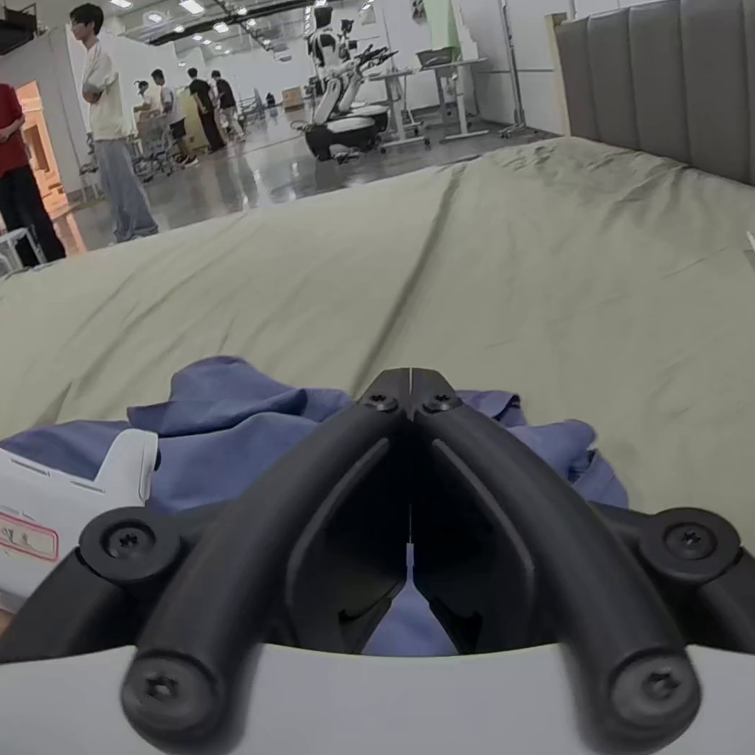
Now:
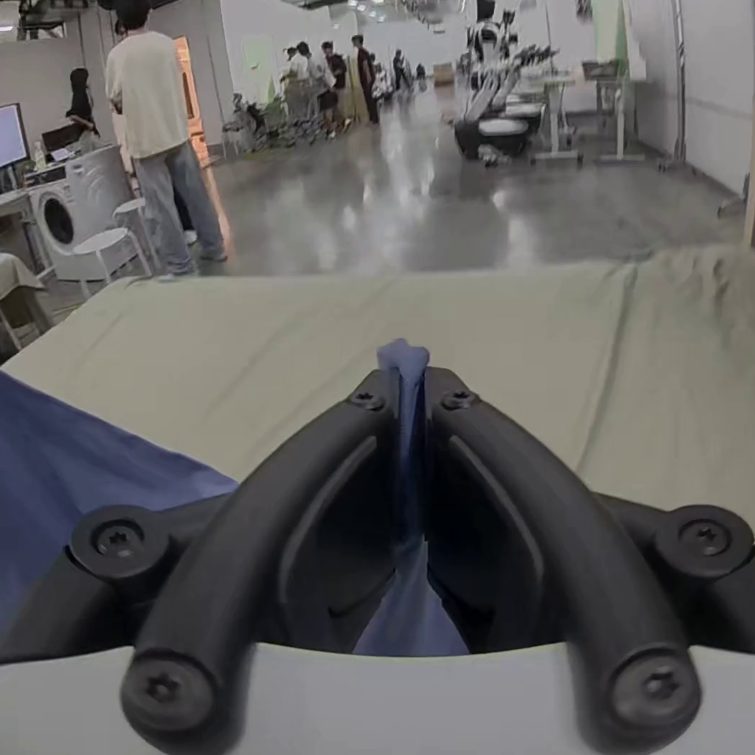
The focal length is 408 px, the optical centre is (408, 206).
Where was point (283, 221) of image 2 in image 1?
hidden
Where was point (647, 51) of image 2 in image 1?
[478, 35]
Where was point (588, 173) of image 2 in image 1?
[436, 151]
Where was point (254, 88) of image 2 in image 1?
[106, 128]
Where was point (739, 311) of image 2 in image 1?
[559, 168]
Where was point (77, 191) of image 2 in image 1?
out of view
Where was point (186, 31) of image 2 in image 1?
[35, 76]
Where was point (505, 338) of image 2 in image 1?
[347, 219]
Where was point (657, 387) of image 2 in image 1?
[487, 215]
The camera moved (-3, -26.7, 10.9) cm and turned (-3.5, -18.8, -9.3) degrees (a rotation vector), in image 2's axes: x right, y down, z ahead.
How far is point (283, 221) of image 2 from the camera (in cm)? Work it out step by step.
Match in image 1: hidden, so can't triangulate
Depth by eye ≈ 315.0 cm
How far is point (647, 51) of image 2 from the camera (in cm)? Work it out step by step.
Match in image 1: (478, 35)
Lens distortion: too large to triangulate
Depth by eye ≈ 319.6 cm
